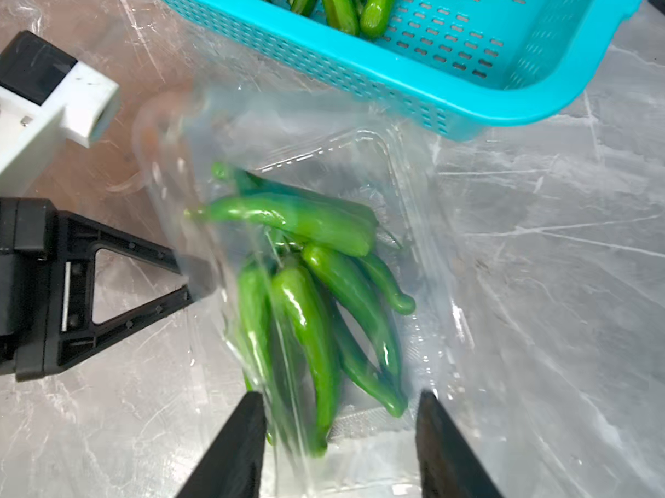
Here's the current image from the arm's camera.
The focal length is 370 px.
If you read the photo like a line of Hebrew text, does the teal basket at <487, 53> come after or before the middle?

before

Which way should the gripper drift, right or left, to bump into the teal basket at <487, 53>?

right

